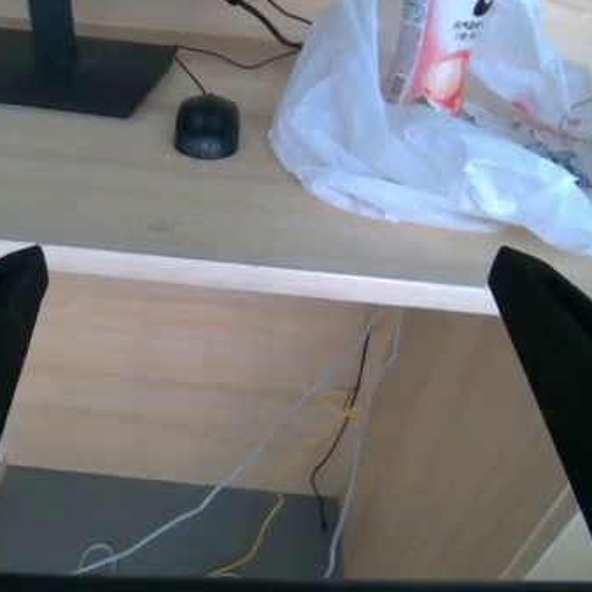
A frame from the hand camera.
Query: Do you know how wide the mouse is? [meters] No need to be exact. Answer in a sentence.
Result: In reality, the mouse is 0.05 m wide.
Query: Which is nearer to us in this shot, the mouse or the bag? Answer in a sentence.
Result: Between the mouse and the bag, the one closer to the camera is the bag.
